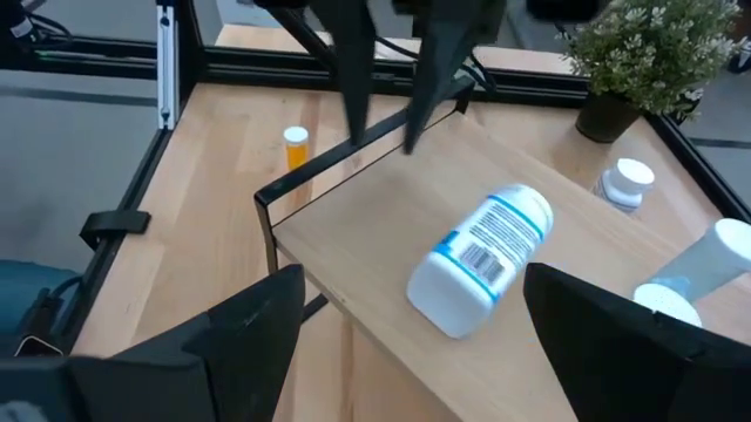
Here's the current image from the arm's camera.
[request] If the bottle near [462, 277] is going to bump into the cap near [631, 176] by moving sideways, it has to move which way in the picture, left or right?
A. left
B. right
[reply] B
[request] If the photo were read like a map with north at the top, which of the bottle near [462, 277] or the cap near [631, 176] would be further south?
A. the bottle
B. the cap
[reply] A
